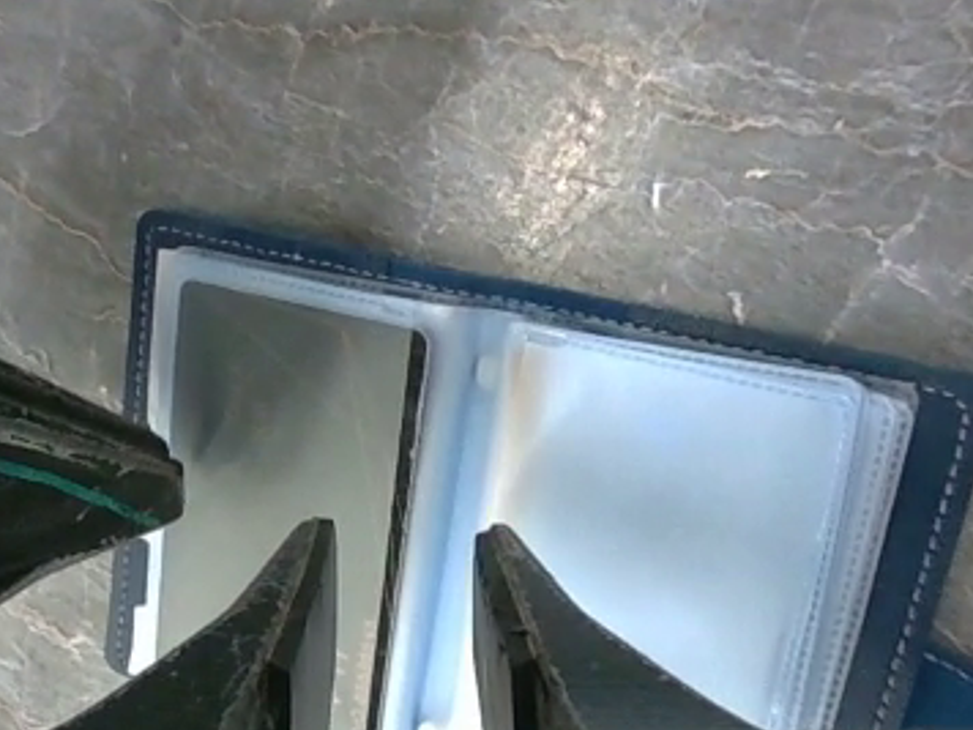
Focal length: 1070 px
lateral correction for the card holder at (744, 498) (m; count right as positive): +0.057
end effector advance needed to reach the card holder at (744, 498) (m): 0.021
